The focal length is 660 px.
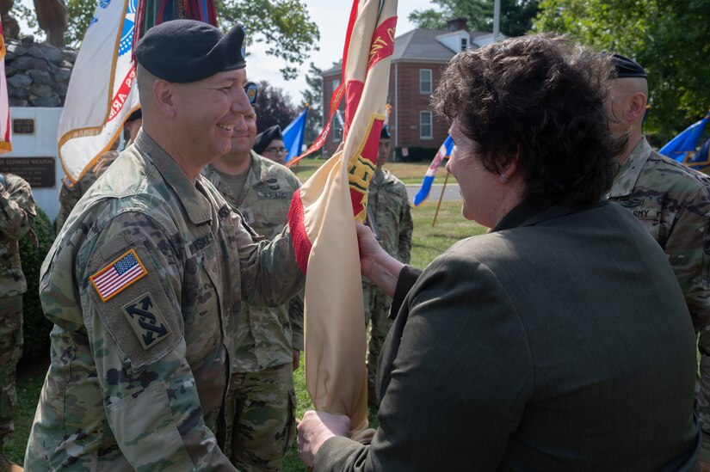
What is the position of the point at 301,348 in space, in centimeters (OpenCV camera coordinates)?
(-37, 77, 456)

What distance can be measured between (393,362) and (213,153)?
119cm

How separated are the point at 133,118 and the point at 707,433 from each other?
520cm

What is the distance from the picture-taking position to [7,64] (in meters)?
9.23

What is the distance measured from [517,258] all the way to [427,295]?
0.75ft

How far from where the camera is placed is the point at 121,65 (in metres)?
5.69

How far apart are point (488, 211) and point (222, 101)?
1097mm

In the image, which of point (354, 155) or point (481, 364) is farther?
point (354, 155)

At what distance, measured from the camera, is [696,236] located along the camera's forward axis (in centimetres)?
338

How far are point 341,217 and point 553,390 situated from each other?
1.09 metres

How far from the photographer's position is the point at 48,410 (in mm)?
2211

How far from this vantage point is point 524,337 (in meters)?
1.45

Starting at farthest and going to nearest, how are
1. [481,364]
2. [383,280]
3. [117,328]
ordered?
[383,280] → [117,328] → [481,364]

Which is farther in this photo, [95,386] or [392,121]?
[392,121]

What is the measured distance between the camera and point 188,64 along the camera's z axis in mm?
2299

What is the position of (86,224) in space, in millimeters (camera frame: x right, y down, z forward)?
(-823, -34, 2037)

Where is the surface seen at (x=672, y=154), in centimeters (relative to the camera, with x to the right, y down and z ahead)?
(480, -124, 1005)

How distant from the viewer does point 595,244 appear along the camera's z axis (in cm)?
165

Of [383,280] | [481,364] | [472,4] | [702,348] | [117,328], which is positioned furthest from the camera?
[472,4]

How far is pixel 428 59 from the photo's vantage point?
48.5 meters

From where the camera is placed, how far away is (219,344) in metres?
2.38

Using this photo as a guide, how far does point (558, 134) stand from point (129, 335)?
129 cm

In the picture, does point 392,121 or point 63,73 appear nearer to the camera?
point 63,73
